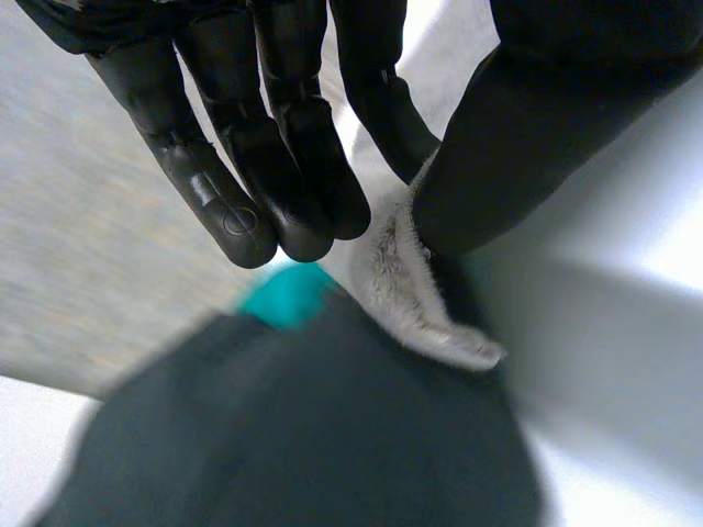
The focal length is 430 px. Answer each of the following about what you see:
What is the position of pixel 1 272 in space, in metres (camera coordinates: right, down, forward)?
(-0.446, 0.007, 0.542)

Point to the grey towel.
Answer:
[409,280]

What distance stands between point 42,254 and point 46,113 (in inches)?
6.95

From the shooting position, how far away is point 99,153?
0.549m

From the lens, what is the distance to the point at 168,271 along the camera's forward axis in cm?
62.7

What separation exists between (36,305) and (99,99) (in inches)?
11.17

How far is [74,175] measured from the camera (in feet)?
1.787

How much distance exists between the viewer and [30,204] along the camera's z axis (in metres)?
0.535

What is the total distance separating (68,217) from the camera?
0.556 meters

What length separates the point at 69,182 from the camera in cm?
54.5

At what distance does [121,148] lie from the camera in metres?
0.557

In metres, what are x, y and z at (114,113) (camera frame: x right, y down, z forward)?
(-0.302, -0.195, 0.543)

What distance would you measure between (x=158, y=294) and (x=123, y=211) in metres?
0.129

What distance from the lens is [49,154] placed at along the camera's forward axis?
528 millimetres

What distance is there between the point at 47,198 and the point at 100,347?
219mm
